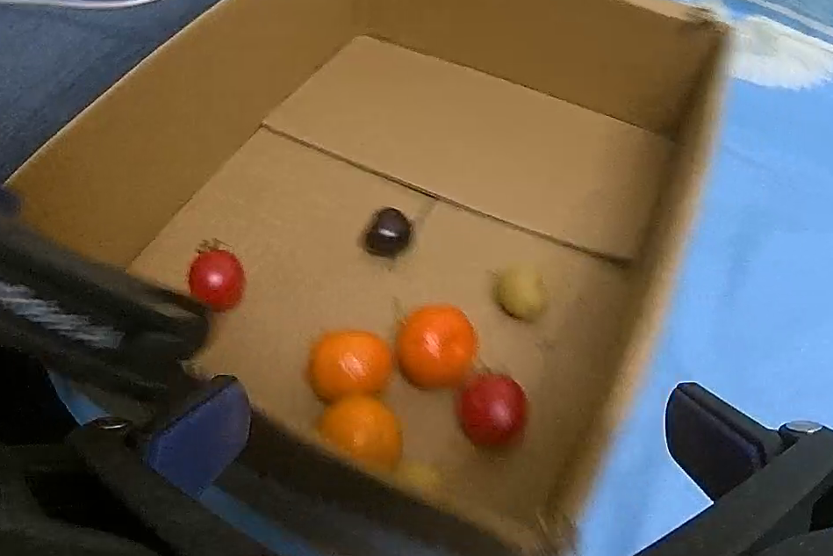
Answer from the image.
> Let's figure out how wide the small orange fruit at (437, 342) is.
1.5 inches, roughly.
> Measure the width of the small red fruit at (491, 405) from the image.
That'd be about 1.3 inches.
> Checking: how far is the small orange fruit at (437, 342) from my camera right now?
I'd estimate 11.7 inches.
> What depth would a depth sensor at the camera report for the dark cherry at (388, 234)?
Roughly 14.3 inches.
